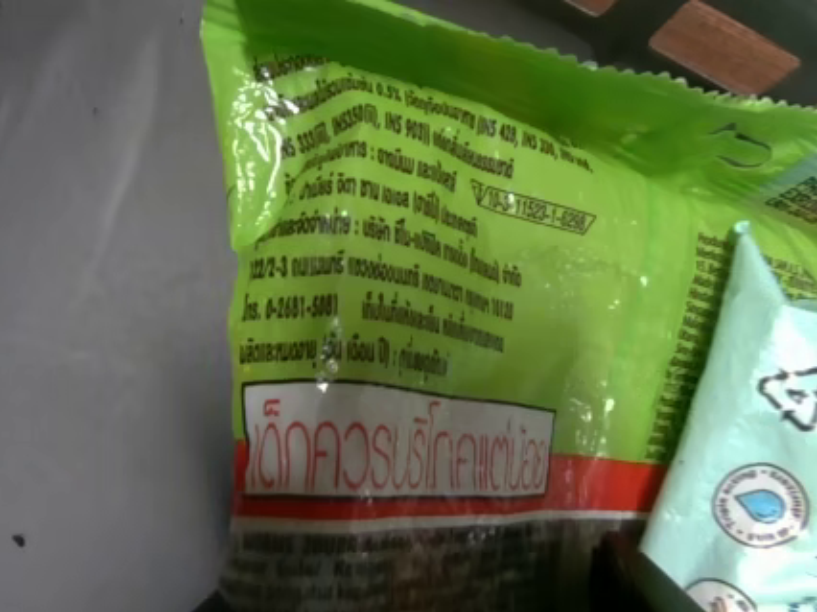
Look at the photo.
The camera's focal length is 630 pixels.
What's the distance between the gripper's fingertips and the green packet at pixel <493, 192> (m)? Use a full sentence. The separation between the fingertips and the green packet at pixel <493, 192> measures 0.057 m.
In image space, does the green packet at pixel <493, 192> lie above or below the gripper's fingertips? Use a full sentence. In the frame, the green packet at pixel <493, 192> is above the gripper's fingertips.
